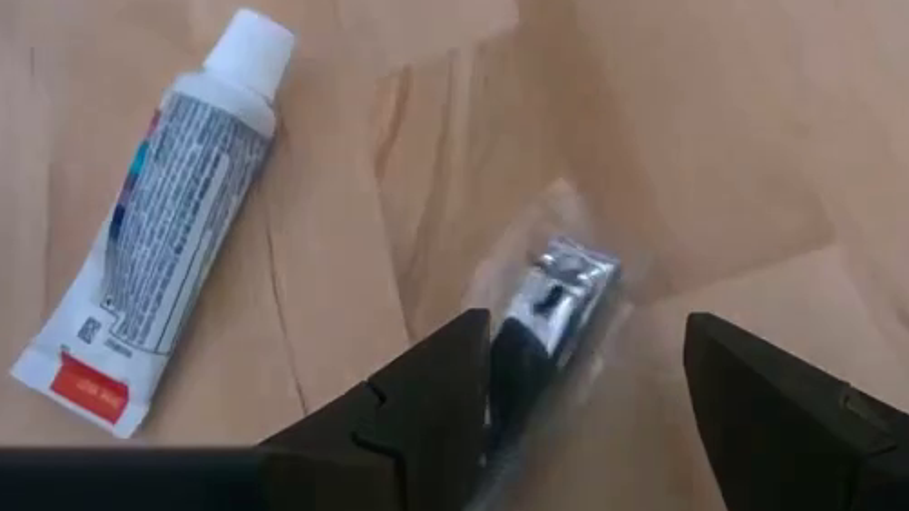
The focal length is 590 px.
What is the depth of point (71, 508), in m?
0.04
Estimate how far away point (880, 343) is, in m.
0.11
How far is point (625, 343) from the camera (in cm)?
12.0
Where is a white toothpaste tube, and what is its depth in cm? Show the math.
Position in the image: (95, 357)
Edges: (69, 409), (282, 27)
Size in the image = sqrt((282 - 69)**2 + (409 - 27)**2) = 437 px
Physical size ~ 10.1 cm
Depth = focal length * physical size / size in the image = 590 * 10.1 / 437 = 13.6 cm
